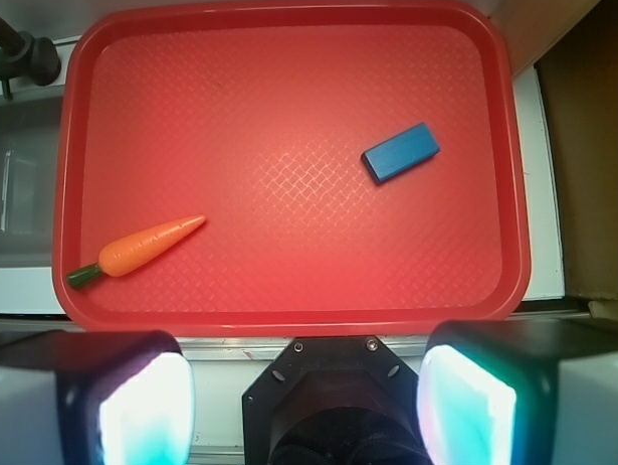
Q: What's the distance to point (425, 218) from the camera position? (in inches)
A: About 11.8in.
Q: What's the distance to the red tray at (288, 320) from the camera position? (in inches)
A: About 11.0in.
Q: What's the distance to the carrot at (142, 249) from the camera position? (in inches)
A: About 10.7in.
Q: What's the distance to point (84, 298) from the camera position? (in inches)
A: About 11.0in.
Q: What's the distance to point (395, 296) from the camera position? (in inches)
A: About 11.5in.
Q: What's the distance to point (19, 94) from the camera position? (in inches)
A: About 11.7in.
